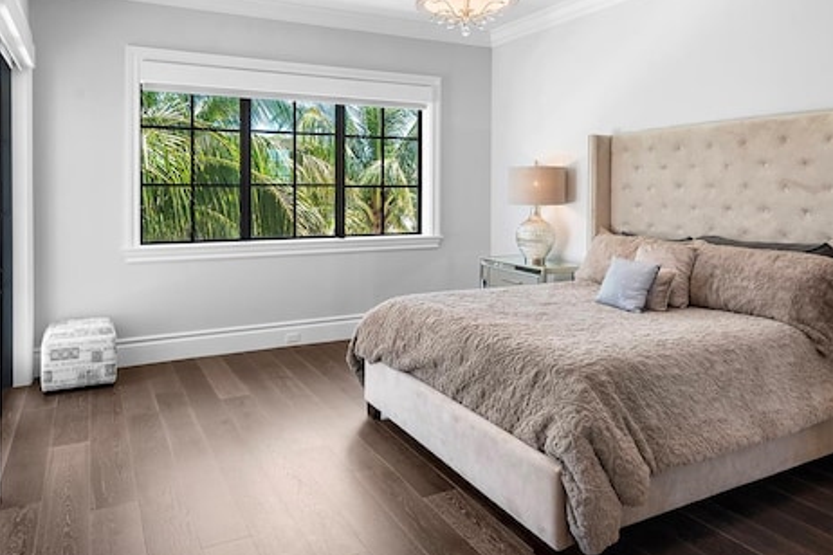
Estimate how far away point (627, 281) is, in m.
3.100
